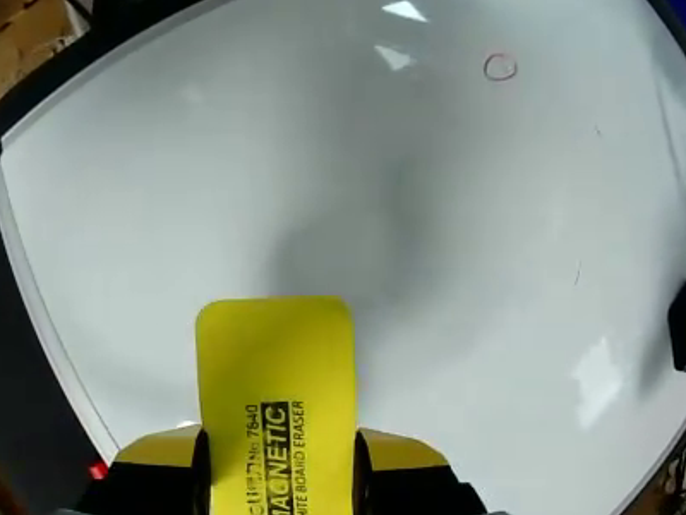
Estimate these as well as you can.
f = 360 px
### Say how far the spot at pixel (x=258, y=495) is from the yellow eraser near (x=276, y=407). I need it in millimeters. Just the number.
28

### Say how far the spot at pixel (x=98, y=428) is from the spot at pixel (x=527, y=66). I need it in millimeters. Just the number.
413

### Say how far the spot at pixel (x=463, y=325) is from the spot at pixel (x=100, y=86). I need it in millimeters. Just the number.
295

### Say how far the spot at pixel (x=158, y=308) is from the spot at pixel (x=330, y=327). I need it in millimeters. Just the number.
132

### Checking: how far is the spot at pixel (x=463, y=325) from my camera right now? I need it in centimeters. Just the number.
21.0

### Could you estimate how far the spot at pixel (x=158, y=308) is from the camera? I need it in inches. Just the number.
7.4

